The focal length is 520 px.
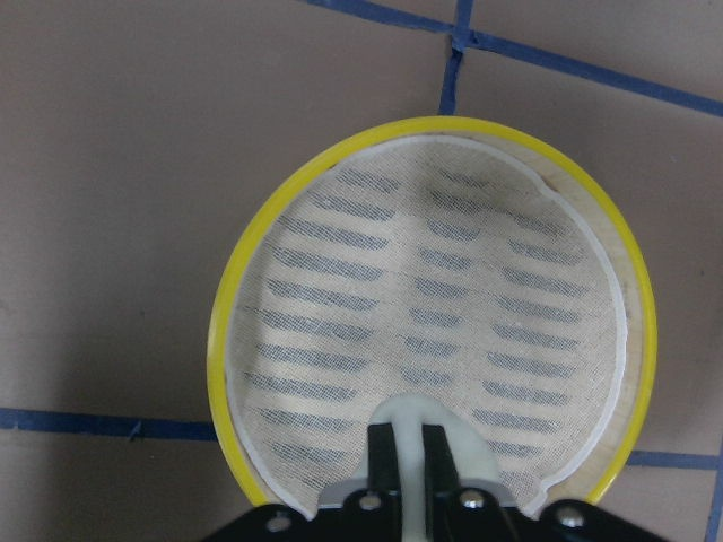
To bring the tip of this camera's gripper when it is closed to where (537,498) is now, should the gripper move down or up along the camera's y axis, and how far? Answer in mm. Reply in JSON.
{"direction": "down", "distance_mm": 57}

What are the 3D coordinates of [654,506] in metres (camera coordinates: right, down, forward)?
(0.194, 0.156, 0.349)

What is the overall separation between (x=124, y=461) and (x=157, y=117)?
17.5 centimetres

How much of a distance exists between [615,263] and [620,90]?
0.432ft

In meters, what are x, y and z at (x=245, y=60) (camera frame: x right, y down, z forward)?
(-0.062, -0.111, 0.274)

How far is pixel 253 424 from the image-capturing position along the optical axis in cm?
24.9

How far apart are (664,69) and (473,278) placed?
19.8cm

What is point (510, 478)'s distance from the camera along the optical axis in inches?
10.90

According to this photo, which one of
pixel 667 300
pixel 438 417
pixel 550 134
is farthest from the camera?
pixel 667 300

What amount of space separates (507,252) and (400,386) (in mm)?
92

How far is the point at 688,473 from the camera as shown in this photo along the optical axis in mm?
355

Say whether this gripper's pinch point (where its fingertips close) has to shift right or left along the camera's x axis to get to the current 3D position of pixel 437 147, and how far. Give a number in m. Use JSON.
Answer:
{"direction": "right", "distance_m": 0.023}

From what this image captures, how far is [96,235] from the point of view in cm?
26.0

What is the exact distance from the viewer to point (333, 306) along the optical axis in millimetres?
268

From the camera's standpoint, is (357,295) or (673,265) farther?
(673,265)

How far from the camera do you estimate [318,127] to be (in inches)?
11.18

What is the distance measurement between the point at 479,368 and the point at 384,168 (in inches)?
4.68

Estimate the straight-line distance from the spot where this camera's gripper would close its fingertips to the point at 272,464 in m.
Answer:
0.11

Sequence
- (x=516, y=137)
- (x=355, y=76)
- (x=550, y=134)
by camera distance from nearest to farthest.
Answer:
(x=516, y=137) < (x=355, y=76) < (x=550, y=134)

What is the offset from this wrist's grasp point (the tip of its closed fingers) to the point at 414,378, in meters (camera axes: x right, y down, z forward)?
(0.014, -0.002, 0.116)

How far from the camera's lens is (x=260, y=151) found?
0.28 meters

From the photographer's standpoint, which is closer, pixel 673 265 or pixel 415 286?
pixel 415 286

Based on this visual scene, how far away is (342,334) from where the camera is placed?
10.59 inches

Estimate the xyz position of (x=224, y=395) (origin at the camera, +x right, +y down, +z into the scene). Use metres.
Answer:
(-0.060, 0.053, 0.224)

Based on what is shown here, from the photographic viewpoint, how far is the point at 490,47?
0.31 metres

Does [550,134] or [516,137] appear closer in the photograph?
[516,137]

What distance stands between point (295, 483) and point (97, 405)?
0.351ft
